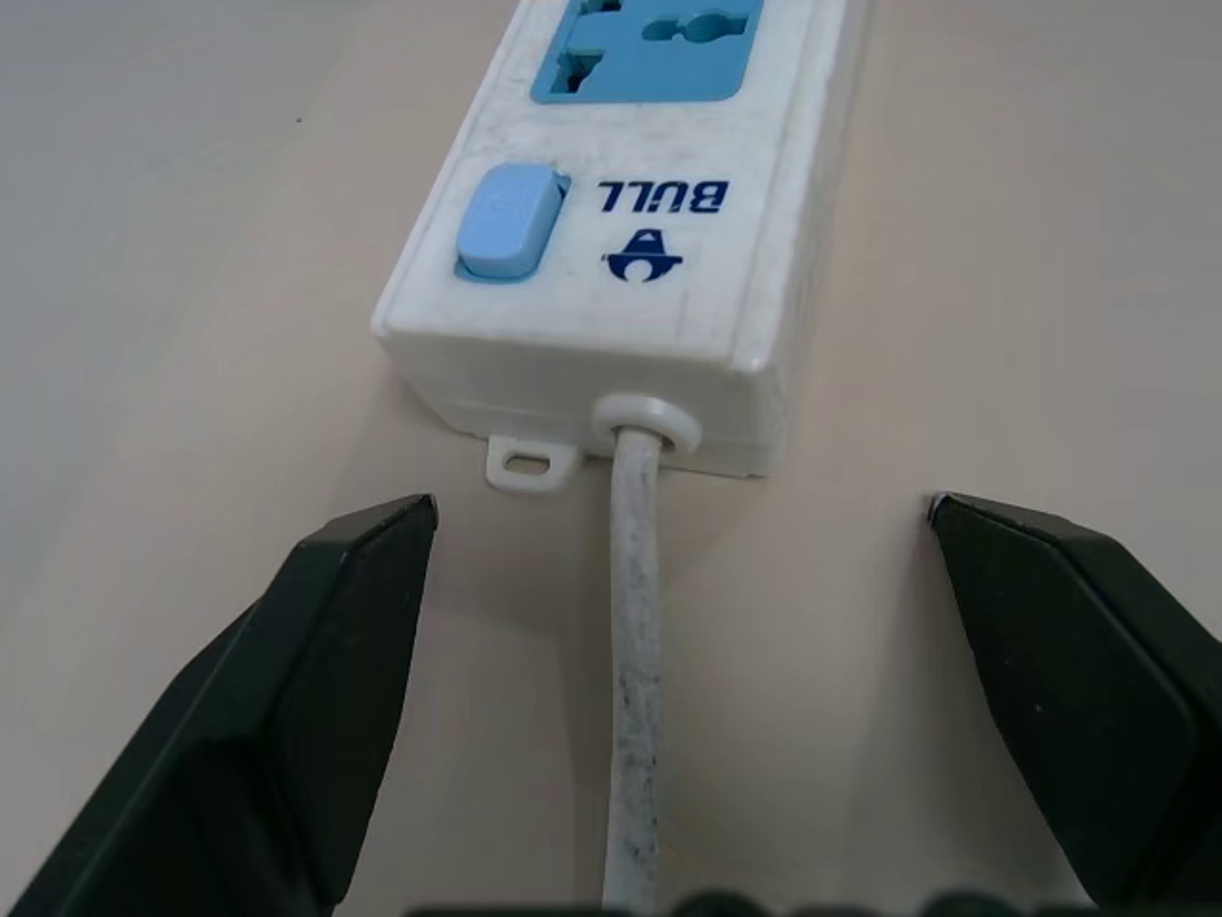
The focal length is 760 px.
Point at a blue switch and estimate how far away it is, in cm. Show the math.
Location: (516, 205)
Edges: (469, 209), (549, 235)
Apparent size = sqrt((549 - 469)^2 + (235 - 209)^2) = 84 px
True size ≈ 1.1 cm
Depth = focal length * true size / apparent size = 760 * 1.1 / 84 = 10.0 cm
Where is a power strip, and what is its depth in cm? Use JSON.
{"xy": [604, 272], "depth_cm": 9.2}
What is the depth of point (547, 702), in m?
0.098
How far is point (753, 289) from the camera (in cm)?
8.7
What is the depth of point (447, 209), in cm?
10.4
